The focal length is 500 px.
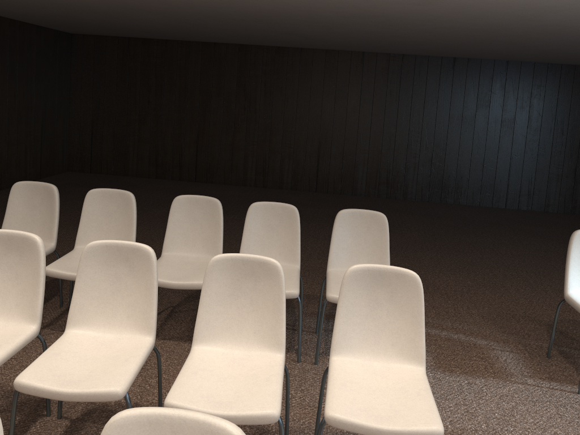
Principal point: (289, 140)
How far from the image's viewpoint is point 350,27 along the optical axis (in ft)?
18.4

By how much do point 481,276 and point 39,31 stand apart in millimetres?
7188

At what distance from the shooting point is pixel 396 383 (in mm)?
2144

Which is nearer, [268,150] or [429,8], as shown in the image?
[429,8]

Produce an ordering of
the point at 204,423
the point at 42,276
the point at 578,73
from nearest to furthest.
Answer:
the point at 204,423 → the point at 42,276 → the point at 578,73

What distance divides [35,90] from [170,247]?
555 centimetres

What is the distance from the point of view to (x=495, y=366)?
10.6 ft

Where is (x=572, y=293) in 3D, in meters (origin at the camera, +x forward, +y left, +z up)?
(3.29, -1.87, -1.01)

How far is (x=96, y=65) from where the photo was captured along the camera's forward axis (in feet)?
28.7

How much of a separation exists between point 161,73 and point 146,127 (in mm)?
983

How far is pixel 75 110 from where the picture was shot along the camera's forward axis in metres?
8.86

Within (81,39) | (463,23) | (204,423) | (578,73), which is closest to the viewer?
(204,423)

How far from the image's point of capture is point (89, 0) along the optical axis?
5.01 metres

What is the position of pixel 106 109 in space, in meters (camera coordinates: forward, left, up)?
(8.81, 3.26, 0.55)

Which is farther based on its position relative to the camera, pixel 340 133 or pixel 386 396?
pixel 340 133

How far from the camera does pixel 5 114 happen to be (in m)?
7.14

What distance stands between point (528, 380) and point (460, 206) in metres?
5.39

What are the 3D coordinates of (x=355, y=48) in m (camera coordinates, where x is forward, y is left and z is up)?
(7.90, -1.05, 1.47)

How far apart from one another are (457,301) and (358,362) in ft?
7.56

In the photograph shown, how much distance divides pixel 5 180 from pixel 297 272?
5.75 m

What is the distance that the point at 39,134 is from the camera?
8.01 meters

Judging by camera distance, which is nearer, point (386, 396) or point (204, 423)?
point (204, 423)

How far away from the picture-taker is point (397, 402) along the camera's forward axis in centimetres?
201
